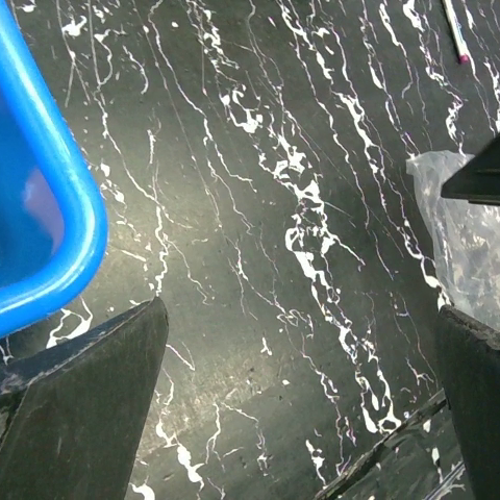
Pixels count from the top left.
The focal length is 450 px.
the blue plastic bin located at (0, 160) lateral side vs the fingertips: left
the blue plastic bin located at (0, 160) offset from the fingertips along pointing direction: 4.3 in
